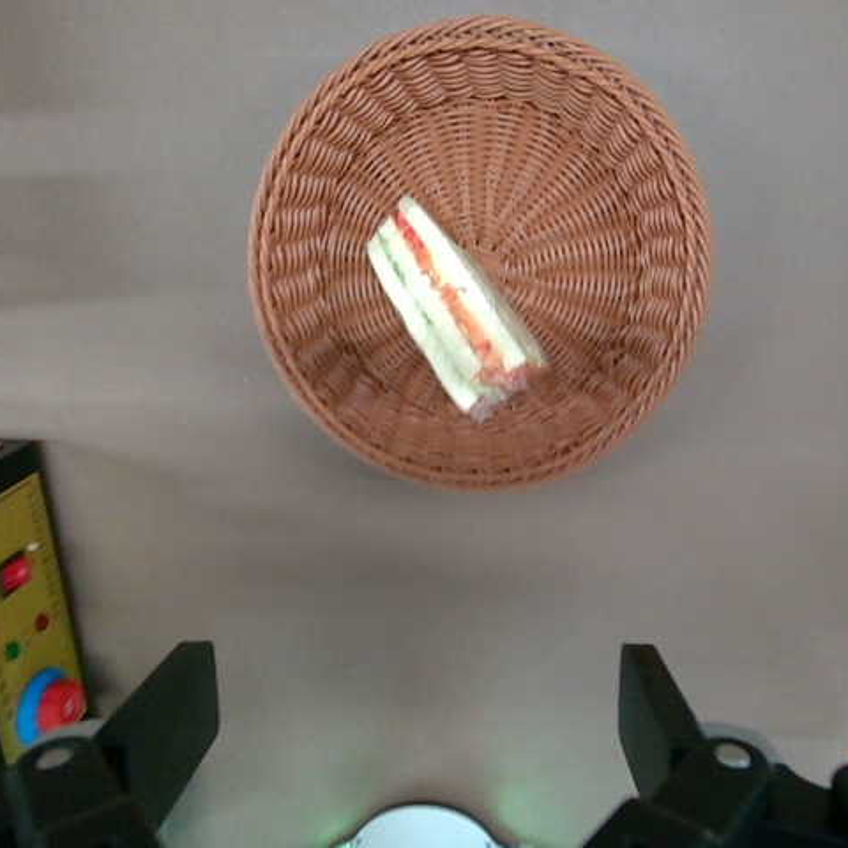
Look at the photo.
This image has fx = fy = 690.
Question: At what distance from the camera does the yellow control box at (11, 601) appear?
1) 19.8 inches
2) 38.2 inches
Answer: 1

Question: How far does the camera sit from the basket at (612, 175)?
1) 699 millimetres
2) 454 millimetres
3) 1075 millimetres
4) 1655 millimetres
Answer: 2

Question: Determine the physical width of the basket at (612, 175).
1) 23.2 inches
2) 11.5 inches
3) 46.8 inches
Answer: 2

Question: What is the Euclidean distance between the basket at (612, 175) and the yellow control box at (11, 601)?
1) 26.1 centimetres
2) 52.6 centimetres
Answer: 2

